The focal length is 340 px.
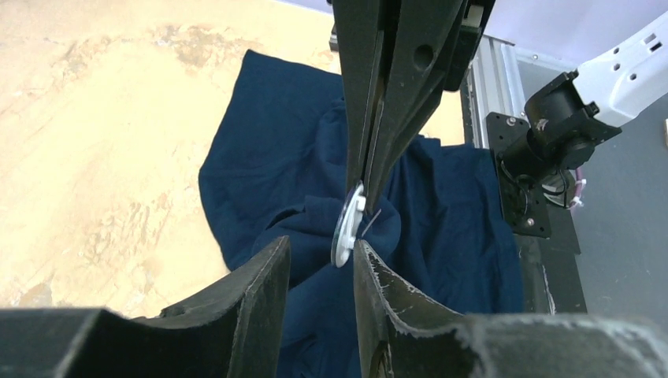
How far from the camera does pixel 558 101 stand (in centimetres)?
37.0

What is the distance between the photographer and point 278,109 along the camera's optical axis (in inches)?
17.55

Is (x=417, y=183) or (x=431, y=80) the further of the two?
(x=417, y=183)

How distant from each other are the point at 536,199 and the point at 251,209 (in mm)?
377

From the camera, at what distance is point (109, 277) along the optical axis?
0.32m

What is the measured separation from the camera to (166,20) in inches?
19.13

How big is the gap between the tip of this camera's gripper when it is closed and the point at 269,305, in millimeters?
48

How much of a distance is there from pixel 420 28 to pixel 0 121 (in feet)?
1.52

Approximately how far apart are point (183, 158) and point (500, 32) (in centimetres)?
59.0

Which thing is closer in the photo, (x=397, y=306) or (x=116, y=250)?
(x=397, y=306)

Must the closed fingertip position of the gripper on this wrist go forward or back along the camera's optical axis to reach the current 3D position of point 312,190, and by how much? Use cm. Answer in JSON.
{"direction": "forward", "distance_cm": 24.3}

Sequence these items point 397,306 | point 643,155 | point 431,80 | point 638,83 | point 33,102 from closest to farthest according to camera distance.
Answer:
point 397,306 < point 431,80 < point 638,83 < point 33,102 < point 643,155

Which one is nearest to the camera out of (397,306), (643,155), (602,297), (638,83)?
(397,306)

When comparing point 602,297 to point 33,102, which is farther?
point 602,297

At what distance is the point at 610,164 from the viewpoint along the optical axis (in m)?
0.54

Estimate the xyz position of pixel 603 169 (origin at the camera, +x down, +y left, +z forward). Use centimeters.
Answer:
(-3.2, -41.7, 53.0)

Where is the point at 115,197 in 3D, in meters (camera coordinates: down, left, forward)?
(0.007, 0.234, 0.354)

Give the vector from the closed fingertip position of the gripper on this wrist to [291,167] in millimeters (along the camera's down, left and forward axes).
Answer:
(-52, 50, 261)

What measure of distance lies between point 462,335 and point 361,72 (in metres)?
0.12

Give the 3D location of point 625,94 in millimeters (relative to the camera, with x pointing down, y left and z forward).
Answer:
(-92, -275, 321)

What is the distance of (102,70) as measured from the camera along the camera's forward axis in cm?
42.4

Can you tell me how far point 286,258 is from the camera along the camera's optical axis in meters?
0.14

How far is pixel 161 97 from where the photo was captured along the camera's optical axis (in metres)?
0.42

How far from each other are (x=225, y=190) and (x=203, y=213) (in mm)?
34

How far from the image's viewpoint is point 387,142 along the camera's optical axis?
0.15 meters

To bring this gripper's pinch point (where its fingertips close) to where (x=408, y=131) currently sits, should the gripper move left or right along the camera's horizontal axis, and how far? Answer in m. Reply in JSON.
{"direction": "right", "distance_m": 0.043}

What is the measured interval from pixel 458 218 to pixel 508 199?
0.08 metres
